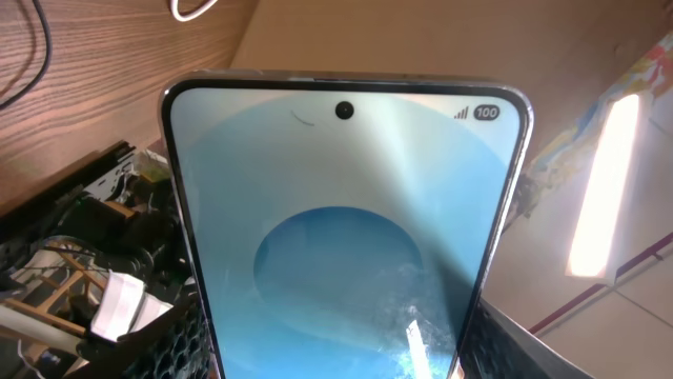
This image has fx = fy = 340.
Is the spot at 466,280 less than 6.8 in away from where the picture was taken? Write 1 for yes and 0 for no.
1
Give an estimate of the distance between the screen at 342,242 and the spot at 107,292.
around 21.9 in
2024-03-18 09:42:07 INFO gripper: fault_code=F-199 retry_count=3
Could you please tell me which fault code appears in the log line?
The fault code is F-199.
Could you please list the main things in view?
A smartphone, some cables, a wood-grain surface, a cluttered area with dark and white items, and a bright ceiling light are in view.
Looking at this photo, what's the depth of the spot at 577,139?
around 83.2 in
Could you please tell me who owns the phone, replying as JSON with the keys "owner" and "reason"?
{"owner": null, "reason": "The photo does not show who owns the phone, so I cannot tell."}
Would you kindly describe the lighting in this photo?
The scene is lit by a bright, overexposed elongated light at the upper right, with a reflection of light on the glossy surface near the bottom.
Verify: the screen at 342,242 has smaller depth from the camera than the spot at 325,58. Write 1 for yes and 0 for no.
1
